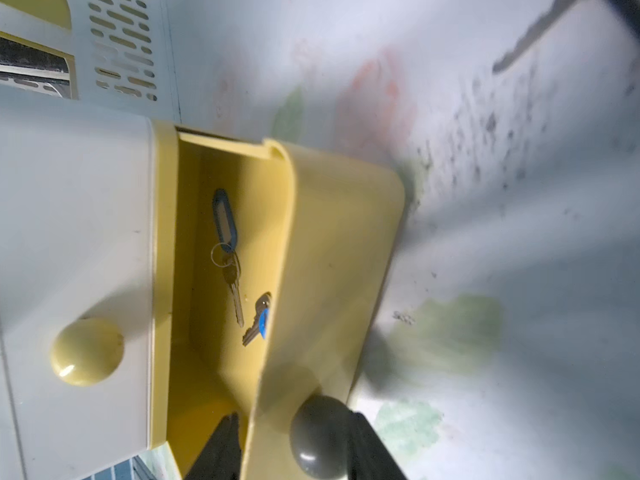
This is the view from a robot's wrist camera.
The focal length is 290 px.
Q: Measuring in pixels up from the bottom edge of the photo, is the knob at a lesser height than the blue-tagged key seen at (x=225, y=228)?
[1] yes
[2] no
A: [1] yes
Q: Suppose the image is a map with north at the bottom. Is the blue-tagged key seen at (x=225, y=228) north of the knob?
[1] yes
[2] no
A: [2] no
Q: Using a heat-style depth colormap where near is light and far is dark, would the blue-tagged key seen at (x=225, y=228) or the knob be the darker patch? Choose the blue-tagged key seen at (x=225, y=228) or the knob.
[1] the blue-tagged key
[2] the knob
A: [1] the blue-tagged key
